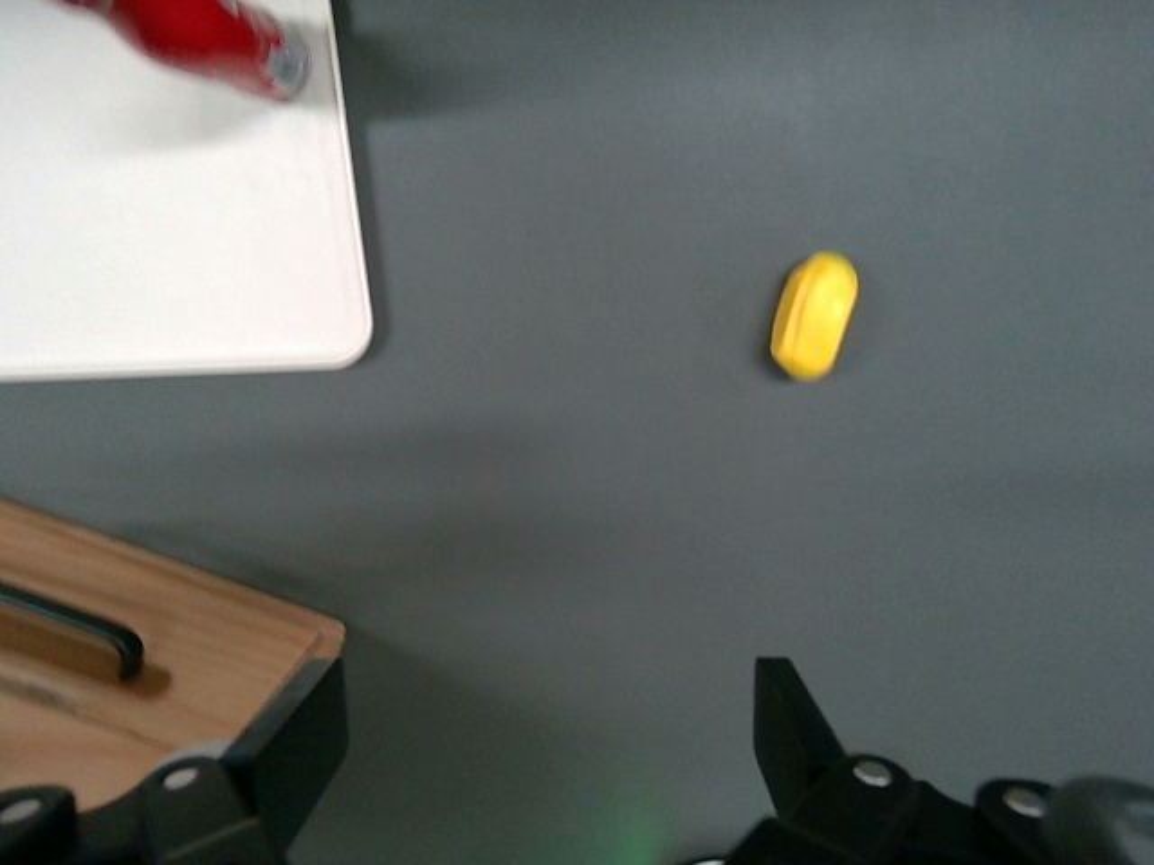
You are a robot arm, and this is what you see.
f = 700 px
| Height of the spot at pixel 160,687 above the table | 12.4 cm |
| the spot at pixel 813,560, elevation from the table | 0.0 cm |
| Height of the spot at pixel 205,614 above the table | 4.6 cm |
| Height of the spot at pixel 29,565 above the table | 5.6 cm |
